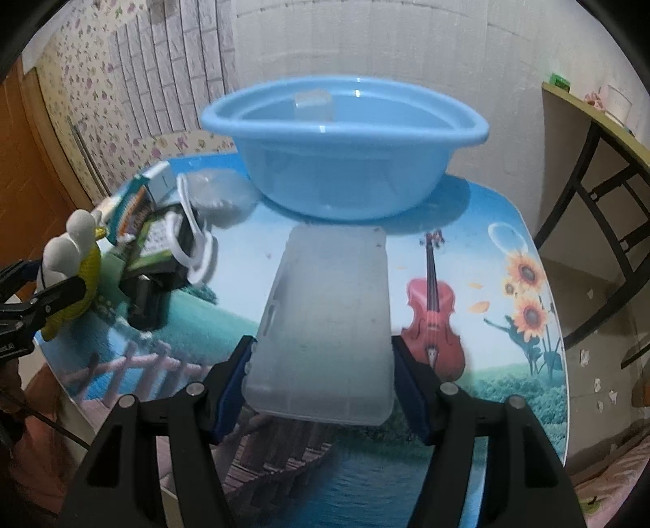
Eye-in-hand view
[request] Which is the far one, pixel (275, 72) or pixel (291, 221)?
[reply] pixel (275, 72)
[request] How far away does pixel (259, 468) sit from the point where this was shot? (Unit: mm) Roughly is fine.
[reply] about 93 mm
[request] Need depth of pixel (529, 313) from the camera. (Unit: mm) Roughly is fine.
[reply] about 139 mm
